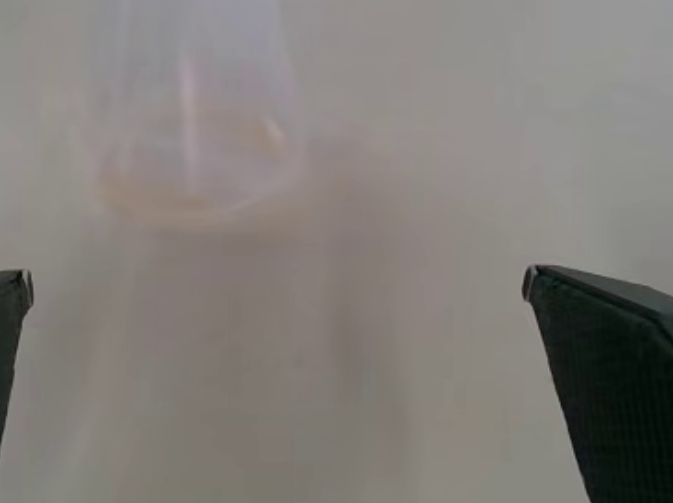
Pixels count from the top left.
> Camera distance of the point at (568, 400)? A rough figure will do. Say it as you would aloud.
ten centimetres
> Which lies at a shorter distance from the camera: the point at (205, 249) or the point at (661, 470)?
the point at (661, 470)
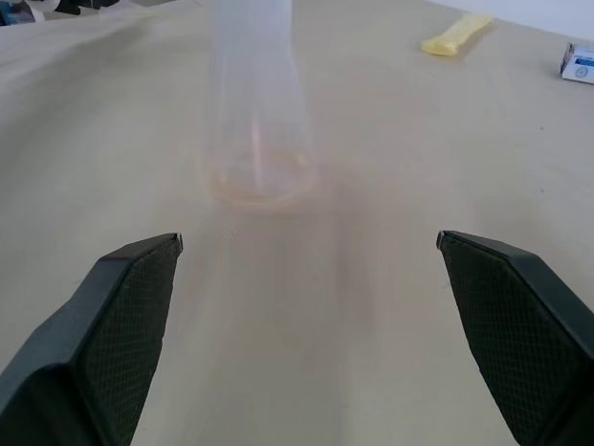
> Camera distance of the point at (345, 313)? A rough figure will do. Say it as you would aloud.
twenty centimetres
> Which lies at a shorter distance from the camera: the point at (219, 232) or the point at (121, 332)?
the point at (121, 332)
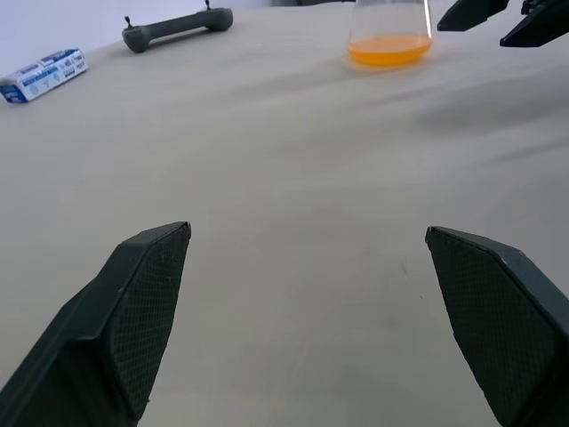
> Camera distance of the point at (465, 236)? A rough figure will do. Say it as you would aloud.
nine centimetres
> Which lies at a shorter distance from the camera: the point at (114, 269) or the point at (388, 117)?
the point at (114, 269)
